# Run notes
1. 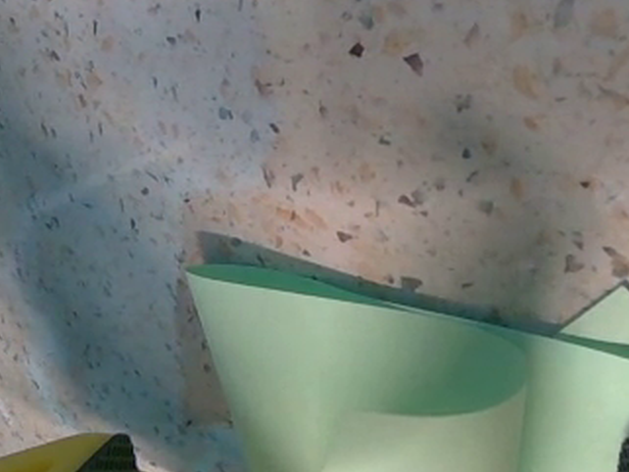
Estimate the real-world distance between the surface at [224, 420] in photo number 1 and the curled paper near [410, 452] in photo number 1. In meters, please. ~0.056 m
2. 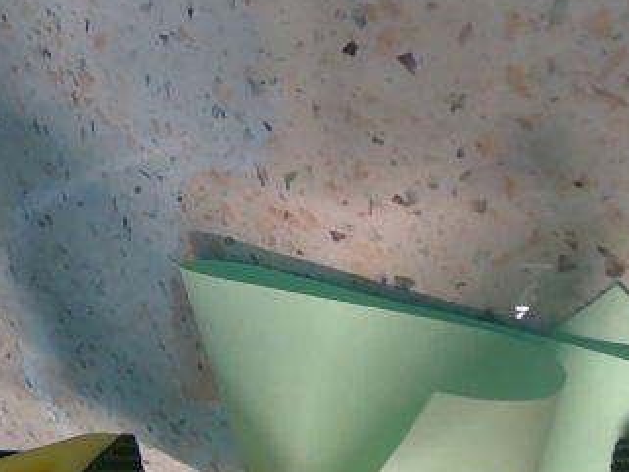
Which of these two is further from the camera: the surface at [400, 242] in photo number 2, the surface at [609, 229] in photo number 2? the surface at [400, 242] in photo number 2
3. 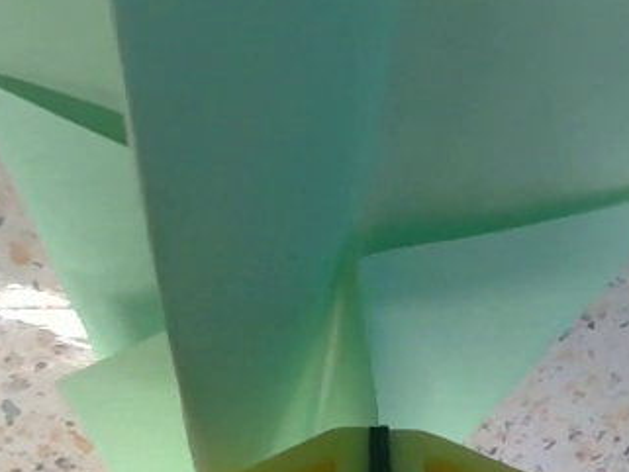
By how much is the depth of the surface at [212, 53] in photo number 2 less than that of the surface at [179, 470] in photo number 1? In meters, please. 0.073 m
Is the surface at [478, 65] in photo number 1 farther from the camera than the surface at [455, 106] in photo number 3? no
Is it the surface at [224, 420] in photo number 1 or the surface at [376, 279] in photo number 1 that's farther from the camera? the surface at [224, 420] in photo number 1
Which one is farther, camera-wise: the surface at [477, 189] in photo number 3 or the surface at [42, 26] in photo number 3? the surface at [477, 189] in photo number 3
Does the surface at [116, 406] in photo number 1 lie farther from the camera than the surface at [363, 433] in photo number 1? yes
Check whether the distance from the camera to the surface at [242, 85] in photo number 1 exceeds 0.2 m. no
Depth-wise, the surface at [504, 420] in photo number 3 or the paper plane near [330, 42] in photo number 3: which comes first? the paper plane near [330, 42] in photo number 3
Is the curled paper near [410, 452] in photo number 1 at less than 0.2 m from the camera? yes
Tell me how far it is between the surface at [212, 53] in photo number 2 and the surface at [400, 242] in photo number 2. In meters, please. ~0.038 m
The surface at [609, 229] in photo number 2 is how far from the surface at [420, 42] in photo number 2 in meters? ~0.029 m
